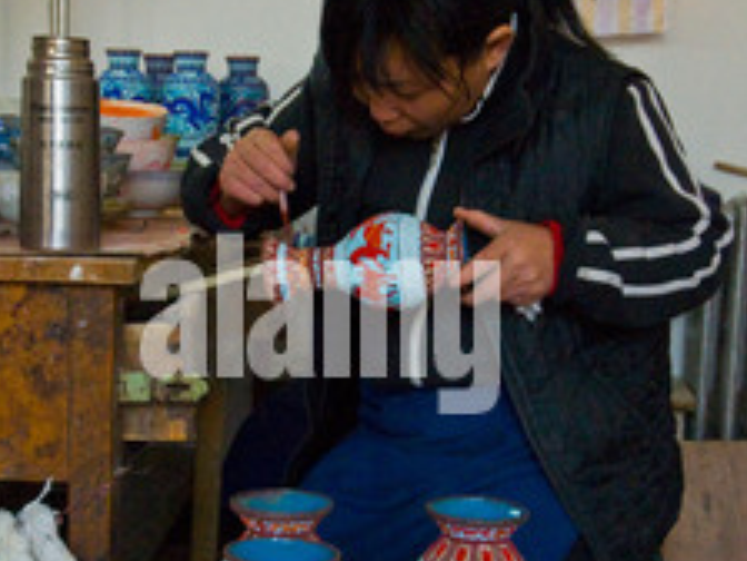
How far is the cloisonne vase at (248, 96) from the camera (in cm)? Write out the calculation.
Edges: (230, 55), (230, 128)
True size ≈ 16.5 cm
Size in pixels = 128 − 55 = 73 px
Focal length ≈ 1460 px
Distance = focal length × true size ÷ size in pixels = 1460 × 16.5 ÷ 73 = 330.0 cm
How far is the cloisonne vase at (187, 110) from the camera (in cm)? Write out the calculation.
Edges: (187, 52), (187, 156)
True size ≈ 21.5 cm
Size in pixels = 156 − 52 = 104 px
Distance = focal length × true size ÷ size in pixels = 1460 × 21.5 ÷ 104 = 301.8 cm
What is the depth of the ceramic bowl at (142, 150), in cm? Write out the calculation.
Edges: (117, 152), (175, 145)
True size ≈ 9.6 cm
Size in pixels = √((175 − 117)² + (152 − 145)²) = 58 px
Distance = focal length × true size ÷ size in pixels = 1460 × 9.6 ÷ 58 = 241.7 cm
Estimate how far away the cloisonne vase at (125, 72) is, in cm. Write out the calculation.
Edges: (100, 94), (155, 94)
True size ≈ 11.3 cm
Size in pixels = 155 − 100 = 55 px
Distance = focal length × true size ÷ size in pixels = 1460 × 11.3 ÷ 55 = 300.0 cm
